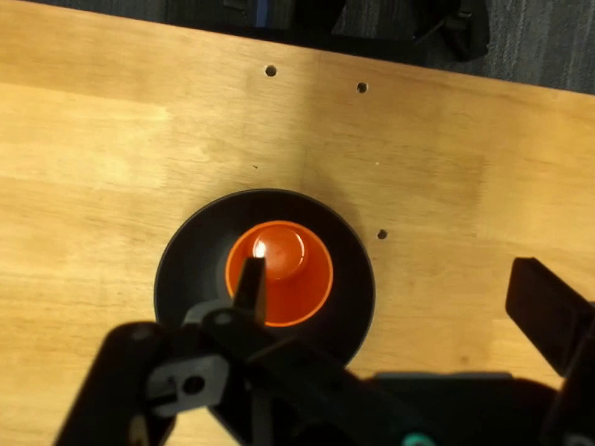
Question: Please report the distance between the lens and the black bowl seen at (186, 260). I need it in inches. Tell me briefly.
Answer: From the viewpoint of this photo, the black bowl seen at (186, 260) is 15.2 inches away.

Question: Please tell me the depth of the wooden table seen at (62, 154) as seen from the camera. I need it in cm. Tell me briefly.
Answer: In camera coordinates, the wooden table seen at (62, 154) has a depth of 40.3 centimetres.

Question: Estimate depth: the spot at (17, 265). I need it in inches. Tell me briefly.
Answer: From the viewpoint of this photo, the spot at (17, 265) is 16.3 inches away.

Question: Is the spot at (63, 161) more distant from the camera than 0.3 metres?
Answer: yes

